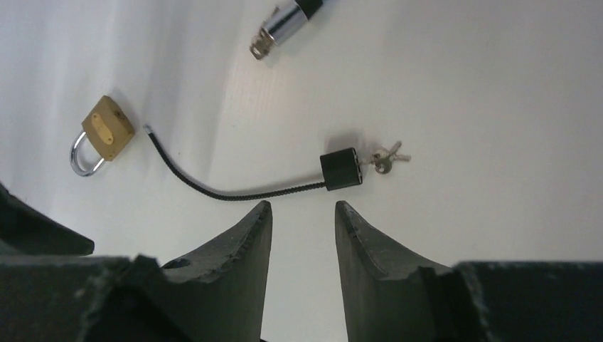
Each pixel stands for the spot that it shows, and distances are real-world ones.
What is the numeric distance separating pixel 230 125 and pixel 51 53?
327 mm

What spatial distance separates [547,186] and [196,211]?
1.067 ft

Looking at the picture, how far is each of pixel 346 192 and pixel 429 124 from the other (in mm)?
94

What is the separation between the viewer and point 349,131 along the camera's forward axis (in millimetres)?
287

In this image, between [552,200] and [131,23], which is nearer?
[552,200]

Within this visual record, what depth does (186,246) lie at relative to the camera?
338 millimetres

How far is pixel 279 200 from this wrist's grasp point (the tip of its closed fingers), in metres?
0.158

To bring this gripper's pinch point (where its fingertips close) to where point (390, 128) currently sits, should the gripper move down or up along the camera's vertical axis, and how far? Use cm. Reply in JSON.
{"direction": "up", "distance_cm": 5.6}

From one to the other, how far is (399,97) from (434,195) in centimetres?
9.1

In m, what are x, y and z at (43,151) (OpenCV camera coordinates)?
(-0.367, -0.028, 0.427)

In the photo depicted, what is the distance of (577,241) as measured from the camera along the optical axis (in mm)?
226

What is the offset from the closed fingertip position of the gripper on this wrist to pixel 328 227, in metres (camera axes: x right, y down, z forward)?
(0.024, 0.035, 0.138)

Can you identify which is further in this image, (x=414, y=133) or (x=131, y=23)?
(x=131, y=23)

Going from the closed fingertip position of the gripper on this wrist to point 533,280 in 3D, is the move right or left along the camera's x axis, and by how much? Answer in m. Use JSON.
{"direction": "right", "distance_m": 0.026}

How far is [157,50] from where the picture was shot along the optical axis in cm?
37.2

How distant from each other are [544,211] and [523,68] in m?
0.114

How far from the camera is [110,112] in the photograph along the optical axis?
0.367 metres

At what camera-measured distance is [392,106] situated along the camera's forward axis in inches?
10.85

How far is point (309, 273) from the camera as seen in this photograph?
290mm

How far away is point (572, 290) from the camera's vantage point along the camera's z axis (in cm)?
3.2

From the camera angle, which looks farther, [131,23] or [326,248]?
[131,23]

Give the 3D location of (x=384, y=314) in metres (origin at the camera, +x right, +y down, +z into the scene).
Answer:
(0.015, 0.027, 0.057)

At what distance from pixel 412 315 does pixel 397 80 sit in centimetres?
25.7

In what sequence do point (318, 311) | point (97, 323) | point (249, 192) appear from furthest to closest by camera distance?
point (249, 192) > point (318, 311) > point (97, 323)

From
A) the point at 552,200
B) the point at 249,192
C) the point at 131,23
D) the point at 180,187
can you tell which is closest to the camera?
the point at 552,200

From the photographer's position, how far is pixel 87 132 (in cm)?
37.8

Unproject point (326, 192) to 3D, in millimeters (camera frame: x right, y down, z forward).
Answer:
(21, 20, 290)
